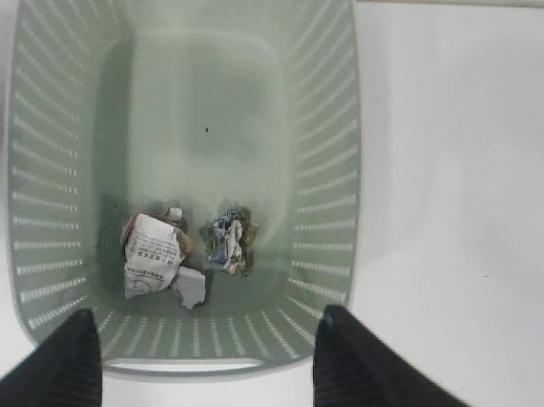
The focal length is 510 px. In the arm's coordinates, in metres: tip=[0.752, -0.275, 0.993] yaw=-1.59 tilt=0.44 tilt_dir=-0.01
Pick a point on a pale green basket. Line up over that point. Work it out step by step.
Pale green basket: pixel (200, 97)
Where the gripper would land: (200, 260)
Error right in the image: about 0.000 m
Error up in the image: about 0.102 m
Image right, in the arm's axes = (cos(yaw), sin(yaw)) = (cos(-1.59), sin(-1.59)) = (-0.019, -1.000)
Image up, in the arm's axes = (-sin(yaw), cos(yaw)) = (1.000, -0.019)
Move = error right * image right + error up * image up = 0.000 * (-0.019, -1.000) + 0.102 * (1.000, -0.019) = (0.102, -0.002) m
Target = tip + move = (0.752, -0.275) + (0.102, -0.002) = (0.854, -0.277) m
Distance to move = sqrt(0.102^2 + (-0.002)^2) = 0.102 m
Already lined up (within 0.02 m)? 0.102 >= 0.02, so no
